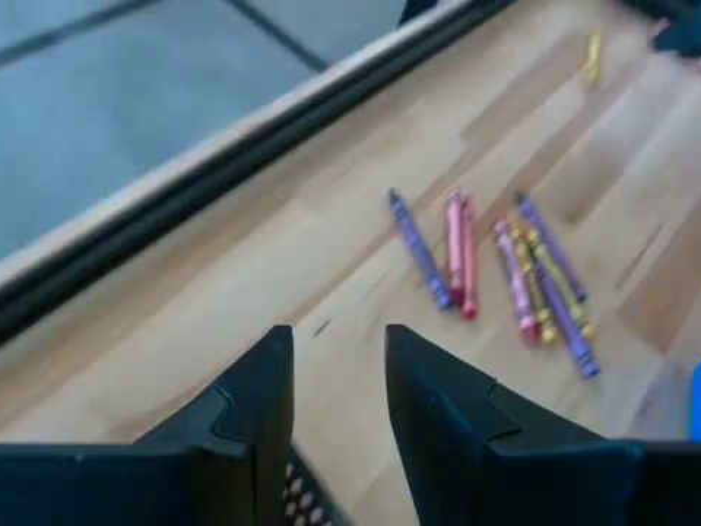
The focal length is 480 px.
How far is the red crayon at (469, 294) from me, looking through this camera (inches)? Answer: 11.7 in.
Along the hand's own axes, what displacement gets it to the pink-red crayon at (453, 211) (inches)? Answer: 3.8 in right, 0.8 in down, 8.9 in forward.
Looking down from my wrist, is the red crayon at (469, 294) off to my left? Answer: No.
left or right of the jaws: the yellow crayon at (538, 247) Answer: Right.
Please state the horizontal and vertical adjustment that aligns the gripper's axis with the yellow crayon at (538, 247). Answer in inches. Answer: 6.1 in right, 1.7 in down.
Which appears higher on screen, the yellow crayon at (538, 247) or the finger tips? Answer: The yellow crayon at (538, 247).
